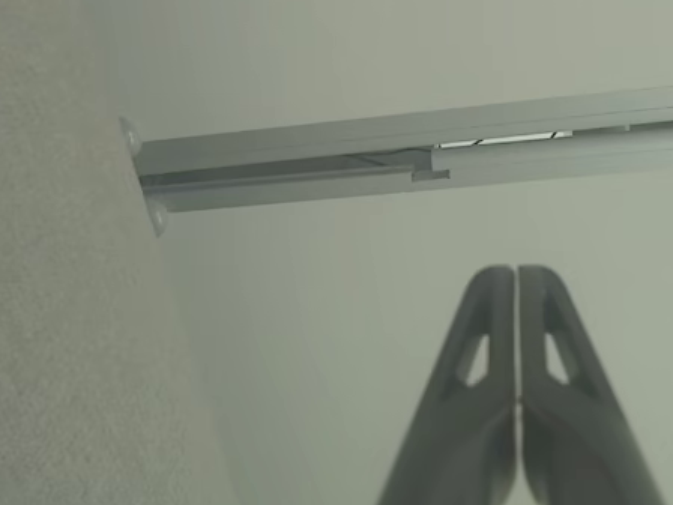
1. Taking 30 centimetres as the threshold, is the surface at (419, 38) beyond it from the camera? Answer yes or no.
Yes.
